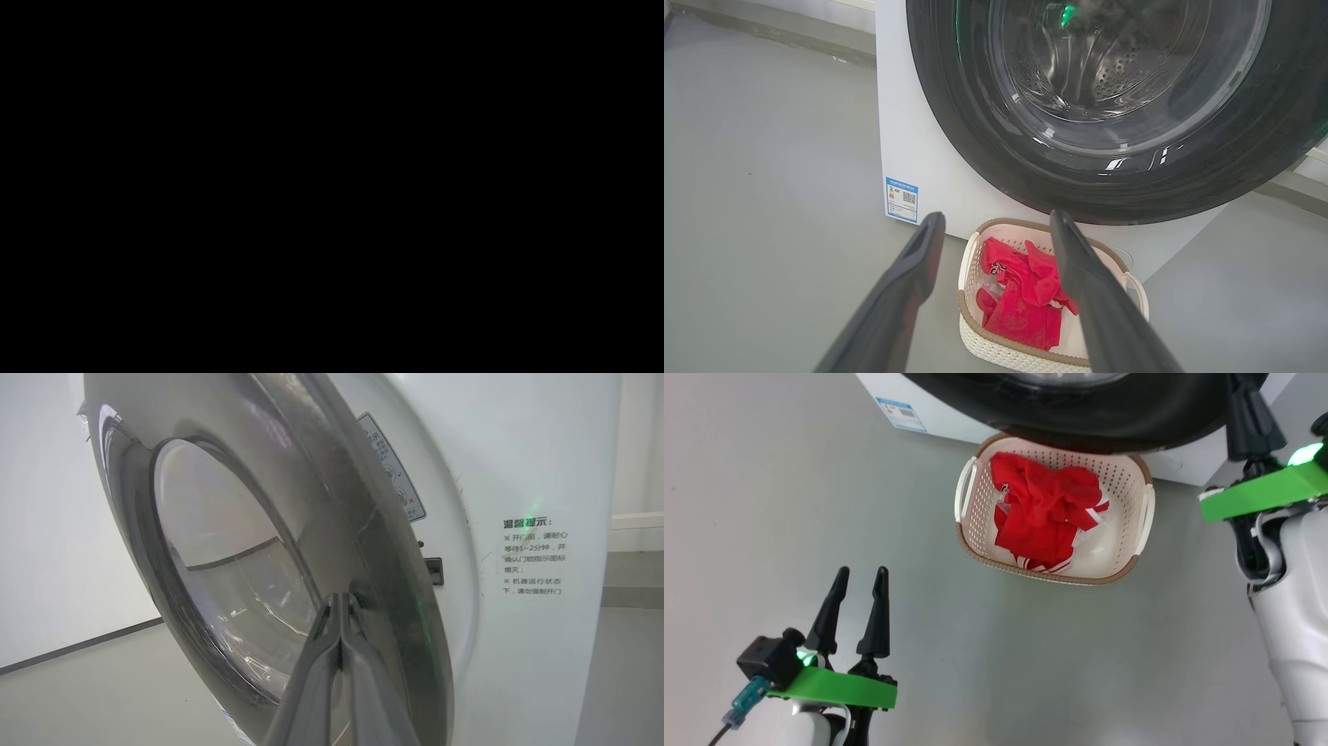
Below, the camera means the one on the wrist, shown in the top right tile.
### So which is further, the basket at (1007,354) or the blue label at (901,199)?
The blue label.

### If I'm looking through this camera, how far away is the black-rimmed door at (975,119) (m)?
0.385 metres.

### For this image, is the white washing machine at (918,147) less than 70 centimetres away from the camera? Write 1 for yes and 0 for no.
1

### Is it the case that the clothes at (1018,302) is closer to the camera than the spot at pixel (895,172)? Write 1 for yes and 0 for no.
1

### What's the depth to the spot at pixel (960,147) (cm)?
41.5 centimetres.

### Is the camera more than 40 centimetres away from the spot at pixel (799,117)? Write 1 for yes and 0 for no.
1

